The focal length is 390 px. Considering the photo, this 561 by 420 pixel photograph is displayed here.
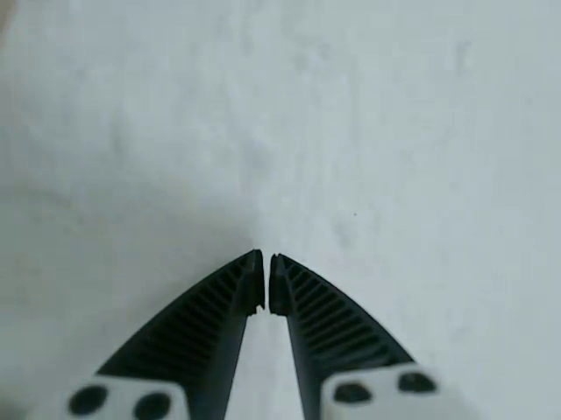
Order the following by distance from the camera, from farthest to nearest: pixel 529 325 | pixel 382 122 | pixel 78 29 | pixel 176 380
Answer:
pixel 529 325, pixel 382 122, pixel 78 29, pixel 176 380

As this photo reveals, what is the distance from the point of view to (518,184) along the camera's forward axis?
0.509ft

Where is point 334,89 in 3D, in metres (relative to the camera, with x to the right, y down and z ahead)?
(0.014, -0.039, 0.128)

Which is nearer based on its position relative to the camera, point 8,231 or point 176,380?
point 176,380

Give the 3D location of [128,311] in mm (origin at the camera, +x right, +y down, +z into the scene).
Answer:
(-49, 30, 119)

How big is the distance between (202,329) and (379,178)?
78mm

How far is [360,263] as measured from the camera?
0.14 metres

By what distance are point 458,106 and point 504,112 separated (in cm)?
2.1

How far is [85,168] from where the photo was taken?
0.365 ft

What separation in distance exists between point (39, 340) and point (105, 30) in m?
0.09

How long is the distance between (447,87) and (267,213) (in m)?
0.08

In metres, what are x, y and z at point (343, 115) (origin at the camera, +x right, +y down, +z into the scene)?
(0.018, -0.031, 0.130)

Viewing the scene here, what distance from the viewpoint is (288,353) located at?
0.451ft

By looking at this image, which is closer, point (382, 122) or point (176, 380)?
point (176, 380)

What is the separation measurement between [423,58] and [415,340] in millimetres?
103

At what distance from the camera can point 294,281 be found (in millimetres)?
109

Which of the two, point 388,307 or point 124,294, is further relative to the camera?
point 388,307

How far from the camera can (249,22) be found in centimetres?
11.8

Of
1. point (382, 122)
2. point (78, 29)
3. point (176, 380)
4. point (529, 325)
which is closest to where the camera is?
point (176, 380)

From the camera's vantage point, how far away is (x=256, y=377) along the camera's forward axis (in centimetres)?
13.6

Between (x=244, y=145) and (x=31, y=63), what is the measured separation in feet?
0.20

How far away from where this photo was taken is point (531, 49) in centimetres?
14.8

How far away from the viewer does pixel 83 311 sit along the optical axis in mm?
116
